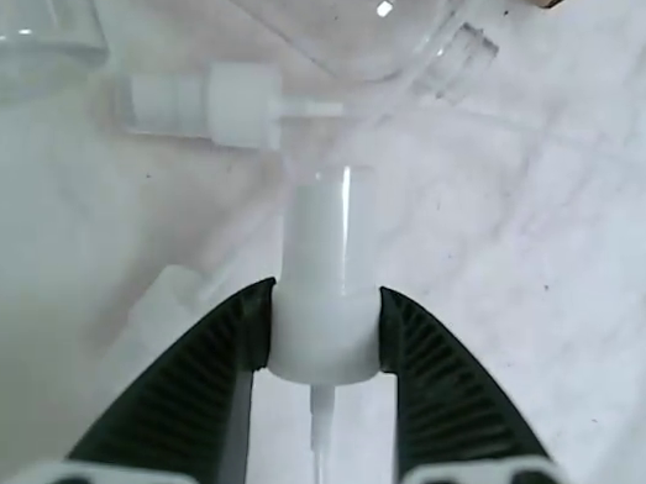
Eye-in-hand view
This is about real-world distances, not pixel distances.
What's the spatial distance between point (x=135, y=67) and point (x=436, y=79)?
0.089m.

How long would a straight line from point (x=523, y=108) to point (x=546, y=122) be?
0.009m.

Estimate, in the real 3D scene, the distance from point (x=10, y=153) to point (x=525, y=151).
0.153m.

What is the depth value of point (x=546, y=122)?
0.169m.

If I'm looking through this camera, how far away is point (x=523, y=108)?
0.168m.

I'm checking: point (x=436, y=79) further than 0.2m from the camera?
No.

